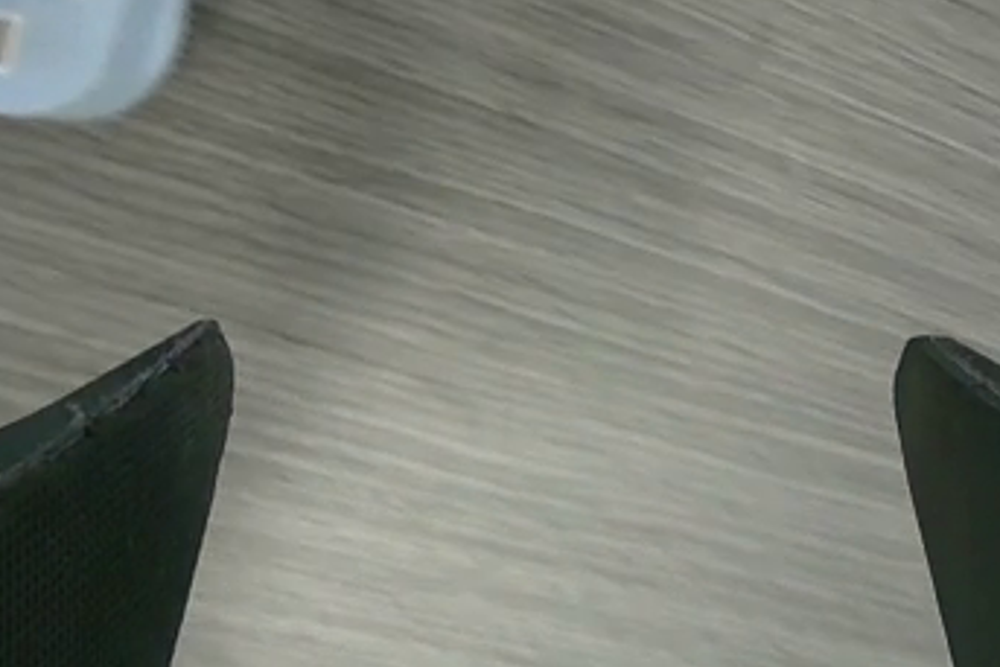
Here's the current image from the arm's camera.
The gap between the jaw tips and the plug at (45, 10) is about 3.5 in.
